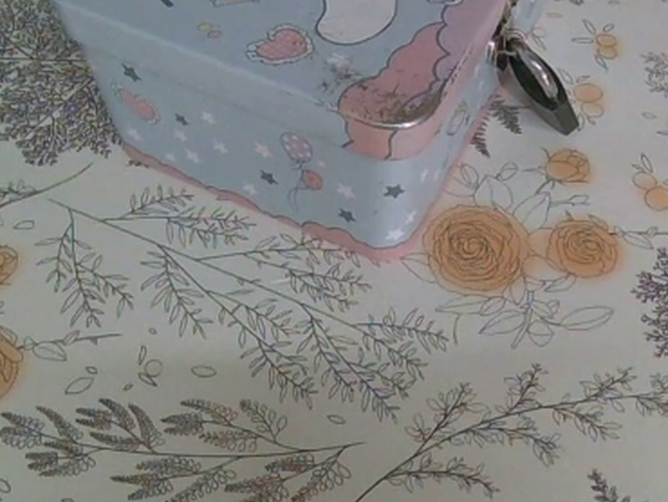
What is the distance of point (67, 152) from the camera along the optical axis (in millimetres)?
294

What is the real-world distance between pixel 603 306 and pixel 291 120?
0.129 metres

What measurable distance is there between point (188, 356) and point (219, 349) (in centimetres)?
1.0

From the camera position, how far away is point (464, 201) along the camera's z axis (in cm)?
27.4

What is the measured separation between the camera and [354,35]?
21.8 cm

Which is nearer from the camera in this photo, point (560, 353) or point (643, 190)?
point (560, 353)

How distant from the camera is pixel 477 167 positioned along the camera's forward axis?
28.4 cm

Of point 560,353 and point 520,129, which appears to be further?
point 520,129

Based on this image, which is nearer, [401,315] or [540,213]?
[401,315]

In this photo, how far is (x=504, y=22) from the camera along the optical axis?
25.0 cm

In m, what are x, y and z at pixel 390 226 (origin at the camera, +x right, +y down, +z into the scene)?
(0.020, -0.008, 0.243)

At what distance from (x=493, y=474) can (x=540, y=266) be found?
82 mm

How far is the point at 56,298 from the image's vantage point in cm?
25.7

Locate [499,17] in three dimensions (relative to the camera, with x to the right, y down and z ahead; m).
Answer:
(0.055, -0.077, 0.234)

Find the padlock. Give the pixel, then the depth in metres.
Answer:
(531, 69), 0.259 metres

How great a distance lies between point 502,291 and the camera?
25.1cm

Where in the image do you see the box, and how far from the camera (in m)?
[278,55], 0.213 m

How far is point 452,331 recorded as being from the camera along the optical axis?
24.3cm

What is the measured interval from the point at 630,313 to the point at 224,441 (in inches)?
5.84
